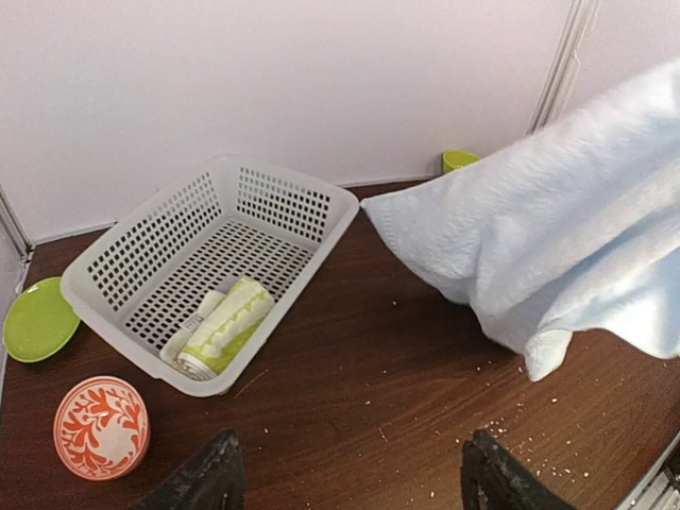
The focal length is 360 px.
pixel (x=140, y=457) range from camera: 10.5 in.
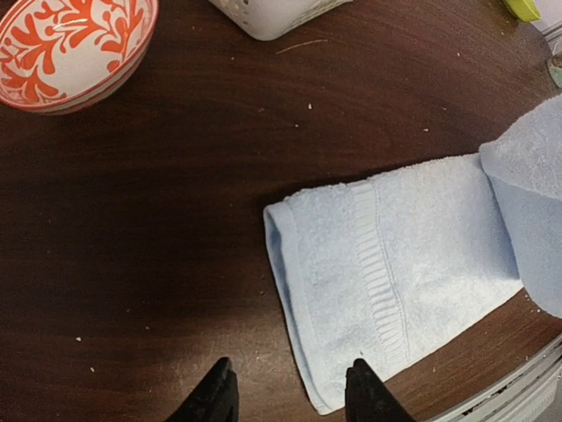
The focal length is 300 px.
pixel (x=224, y=344) range from camera: 7.1 in.
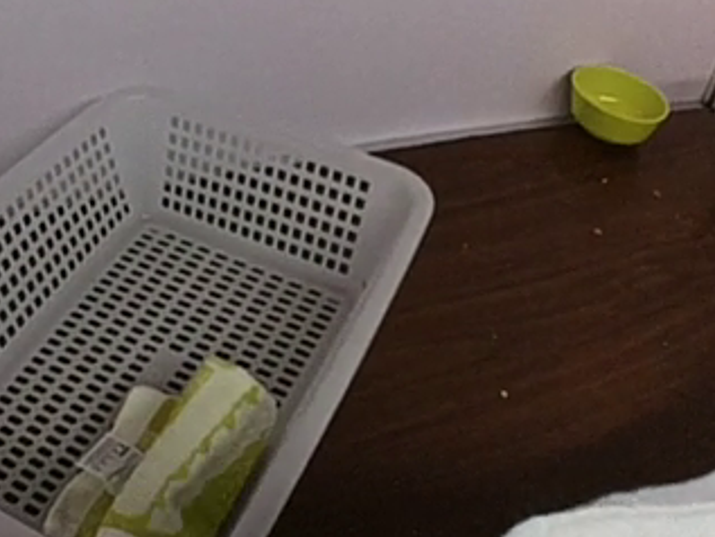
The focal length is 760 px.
pixel (x=280, y=398) range from camera: 19.5 in.
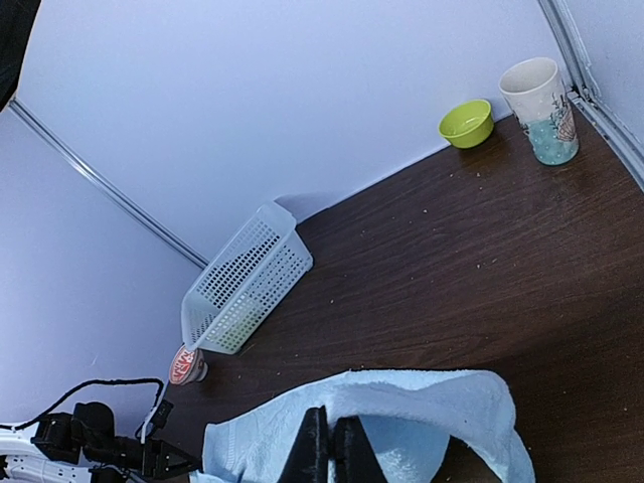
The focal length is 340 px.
pixel (x=419, y=208) range from camera: 23.2 in.
